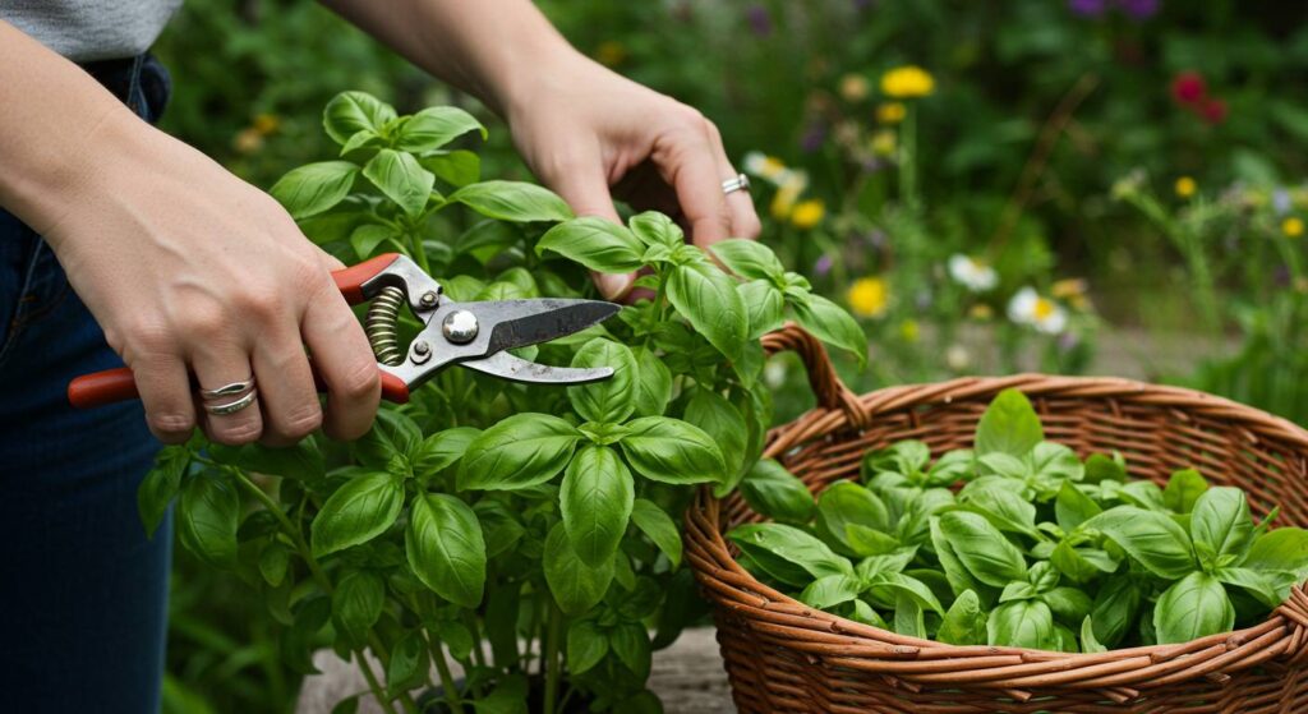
Query: Estimate the distance between the camera and point (492,68). Round it.
Result: 92 centimetres.
Query: Does the camera see point (116,613) at a greater distance than the pruning shears? Reply YES or NO.
Result: YES.
Query: Measure the straight-line distance from the pruning shears near (433,339) to point (93,164). Round it.
Result: 15 centimetres.
Query: Estimate depth: the red shear handle near (125,388). Round it.
Result: 75 centimetres.
Query: Estimate depth: the shear spring. Round it.
Result: 80 centimetres.
